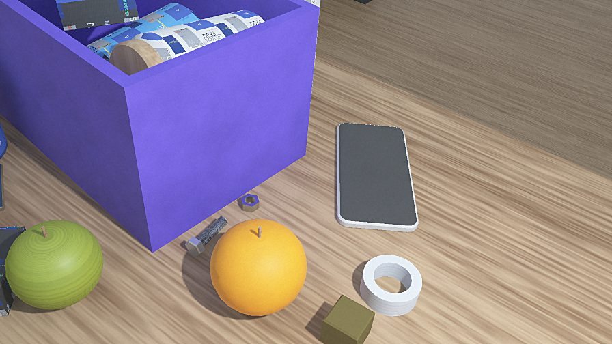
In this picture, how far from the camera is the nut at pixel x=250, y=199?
Around 530 mm.
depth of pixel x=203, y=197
Maybe 493 mm.
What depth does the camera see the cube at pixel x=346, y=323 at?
Maybe 403 mm.
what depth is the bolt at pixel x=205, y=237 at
The depth is 480 mm.
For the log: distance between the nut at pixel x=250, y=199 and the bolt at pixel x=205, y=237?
About 68 mm.
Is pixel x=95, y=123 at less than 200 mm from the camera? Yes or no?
no
